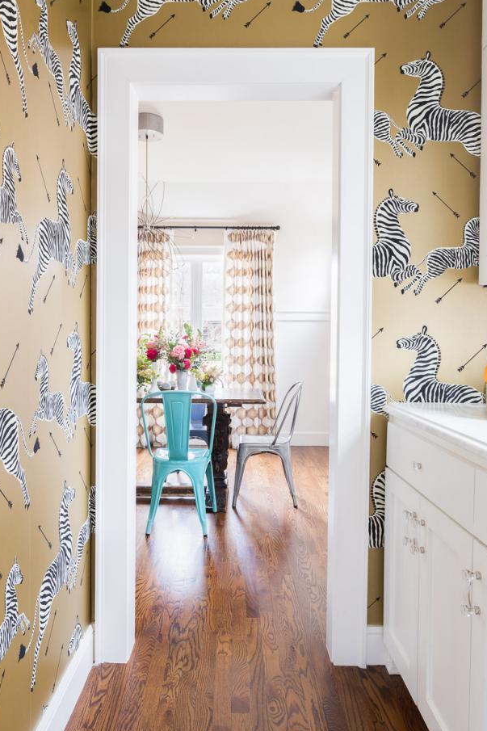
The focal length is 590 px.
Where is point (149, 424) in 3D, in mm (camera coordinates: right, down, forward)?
(-998, 624, 6264)

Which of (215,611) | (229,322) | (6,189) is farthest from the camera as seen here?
(229,322)

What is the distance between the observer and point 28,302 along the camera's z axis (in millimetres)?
1474

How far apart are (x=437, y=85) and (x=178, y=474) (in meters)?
3.41

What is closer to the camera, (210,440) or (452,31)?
(452,31)

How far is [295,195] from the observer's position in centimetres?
622

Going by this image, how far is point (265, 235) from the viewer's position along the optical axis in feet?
20.3

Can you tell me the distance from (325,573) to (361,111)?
2.15m

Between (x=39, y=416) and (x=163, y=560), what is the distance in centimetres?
183

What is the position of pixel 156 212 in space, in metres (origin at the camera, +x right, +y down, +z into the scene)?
(-0.94, -1.64, 6.24)

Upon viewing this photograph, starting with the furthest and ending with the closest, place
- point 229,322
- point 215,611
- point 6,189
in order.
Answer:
point 229,322 → point 215,611 → point 6,189

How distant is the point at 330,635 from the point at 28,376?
4.84ft

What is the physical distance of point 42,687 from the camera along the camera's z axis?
161cm

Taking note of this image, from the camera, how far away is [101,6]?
208cm

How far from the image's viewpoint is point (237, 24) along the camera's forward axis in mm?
2089

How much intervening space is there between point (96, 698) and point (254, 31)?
2.36 m

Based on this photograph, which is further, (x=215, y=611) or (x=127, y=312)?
(x=215, y=611)

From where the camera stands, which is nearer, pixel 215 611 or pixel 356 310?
pixel 356 310

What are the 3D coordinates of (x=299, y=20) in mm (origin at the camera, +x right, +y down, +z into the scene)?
(200, -1241, 2086)

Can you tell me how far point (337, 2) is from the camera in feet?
6.84

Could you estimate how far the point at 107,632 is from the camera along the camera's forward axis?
214 centimetres

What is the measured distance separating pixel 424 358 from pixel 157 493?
6.61ft

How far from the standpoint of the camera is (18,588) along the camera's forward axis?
1409 mm
